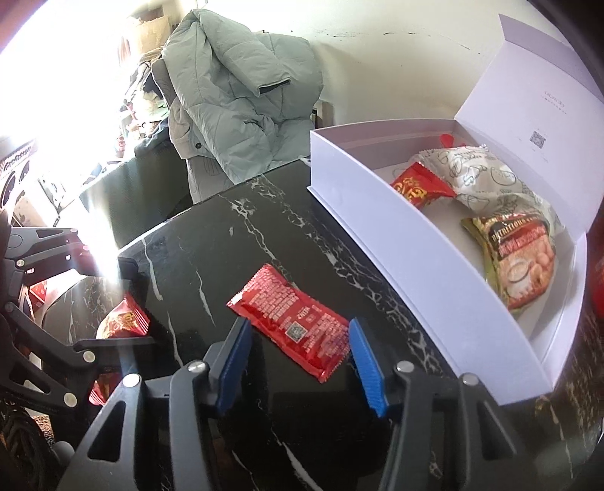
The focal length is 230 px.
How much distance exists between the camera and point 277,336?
123 mm

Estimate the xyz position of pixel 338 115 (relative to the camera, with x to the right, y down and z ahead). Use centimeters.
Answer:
(12.9, -49.6, 67.0)

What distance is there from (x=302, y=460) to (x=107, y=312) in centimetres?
17.9

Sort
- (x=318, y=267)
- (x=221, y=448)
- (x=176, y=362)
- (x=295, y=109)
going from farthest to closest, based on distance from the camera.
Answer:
(x=295, y=109) > (x=318, y=267) > (x=176, y=362) > (x=221, y=448)

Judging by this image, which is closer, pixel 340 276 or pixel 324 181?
pixel 340 276

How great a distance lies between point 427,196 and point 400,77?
1.655ft

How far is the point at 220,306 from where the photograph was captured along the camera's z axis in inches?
5.58

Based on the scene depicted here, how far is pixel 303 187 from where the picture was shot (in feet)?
0.690

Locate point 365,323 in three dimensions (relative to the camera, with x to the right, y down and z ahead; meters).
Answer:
(0.032, 0.030, 0.105)

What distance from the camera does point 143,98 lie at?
120.6cm

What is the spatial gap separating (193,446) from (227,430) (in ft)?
0.235

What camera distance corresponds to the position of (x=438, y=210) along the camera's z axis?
0.181m

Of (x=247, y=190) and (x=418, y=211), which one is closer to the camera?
(x=418, y=211)

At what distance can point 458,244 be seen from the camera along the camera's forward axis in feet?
0.520

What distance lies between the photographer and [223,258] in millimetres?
165

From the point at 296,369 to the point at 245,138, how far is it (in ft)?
1.963

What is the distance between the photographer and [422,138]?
0.695 feet
